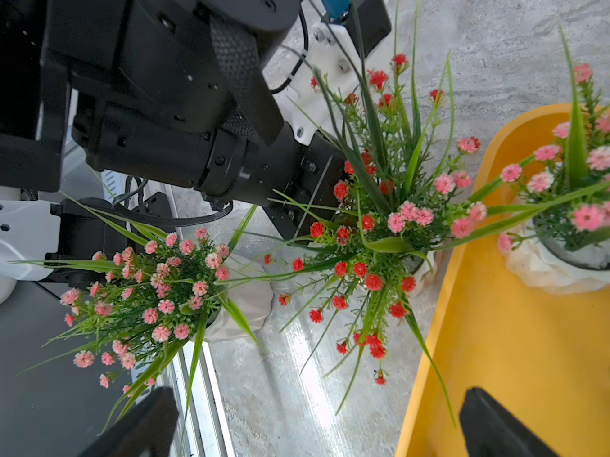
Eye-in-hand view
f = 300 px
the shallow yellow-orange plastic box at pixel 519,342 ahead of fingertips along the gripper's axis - 13.2 centimetres
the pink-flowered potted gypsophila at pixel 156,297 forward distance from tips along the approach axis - 12.0 centimetres
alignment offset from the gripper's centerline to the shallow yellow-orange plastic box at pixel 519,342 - 16.8 centimetres to the right, 10.8 centimetres down
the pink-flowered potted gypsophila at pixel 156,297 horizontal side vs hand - left
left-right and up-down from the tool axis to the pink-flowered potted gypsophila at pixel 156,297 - 12.7 centimetres to the left, 5.6 centimetres down
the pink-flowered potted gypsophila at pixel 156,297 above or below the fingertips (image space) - above
